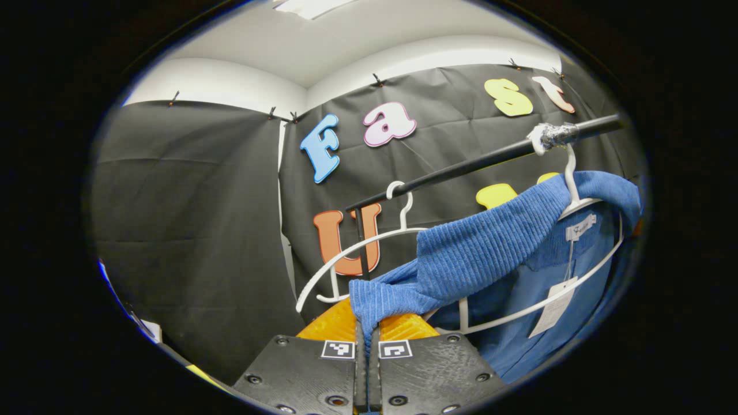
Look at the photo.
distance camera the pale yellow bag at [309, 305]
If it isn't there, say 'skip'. skip
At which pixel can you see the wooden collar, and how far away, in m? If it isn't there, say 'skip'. skip
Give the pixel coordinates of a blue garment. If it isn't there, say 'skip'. [490, 242]
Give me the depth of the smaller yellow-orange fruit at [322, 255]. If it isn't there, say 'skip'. skip
